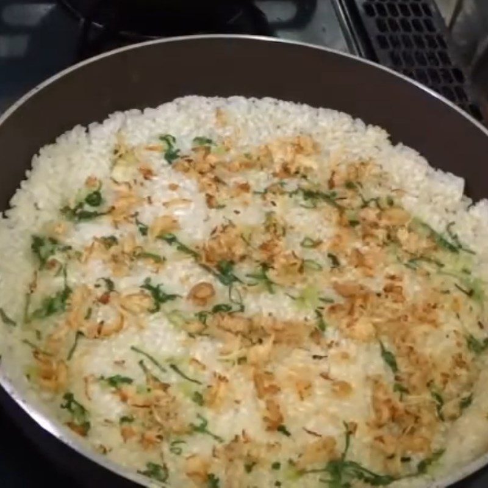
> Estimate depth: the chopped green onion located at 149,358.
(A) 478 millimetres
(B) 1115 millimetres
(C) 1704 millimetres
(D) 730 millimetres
D
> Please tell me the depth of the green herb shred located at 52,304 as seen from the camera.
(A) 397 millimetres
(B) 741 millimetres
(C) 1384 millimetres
B
